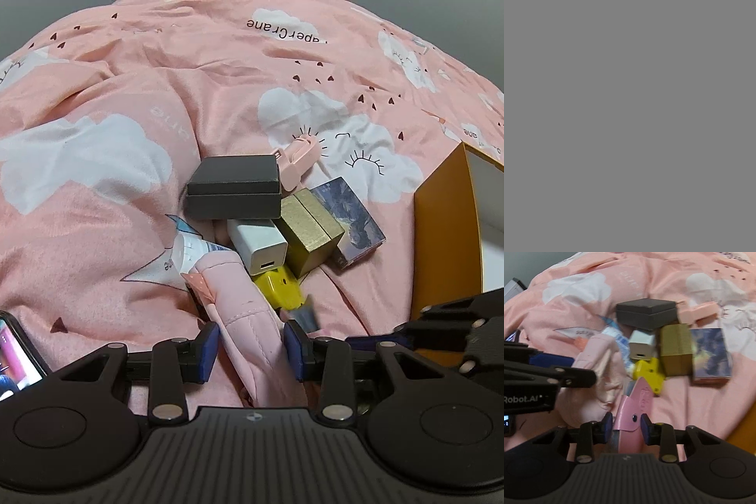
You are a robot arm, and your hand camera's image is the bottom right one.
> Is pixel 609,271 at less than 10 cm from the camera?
no
